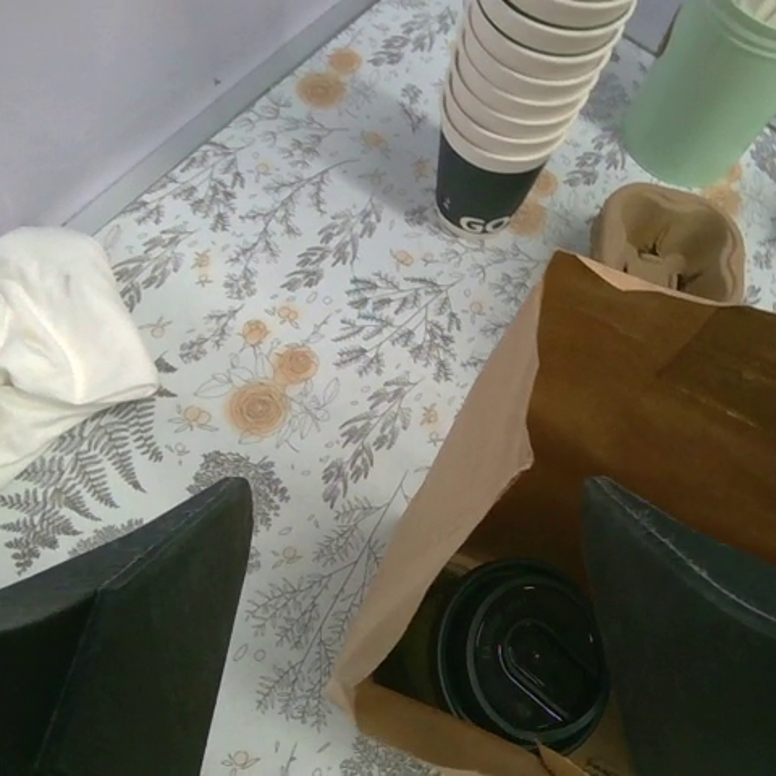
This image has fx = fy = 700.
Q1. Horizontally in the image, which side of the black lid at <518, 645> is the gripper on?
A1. left

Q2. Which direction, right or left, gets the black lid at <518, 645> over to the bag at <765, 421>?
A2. right

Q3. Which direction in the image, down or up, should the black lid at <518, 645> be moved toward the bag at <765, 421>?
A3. up

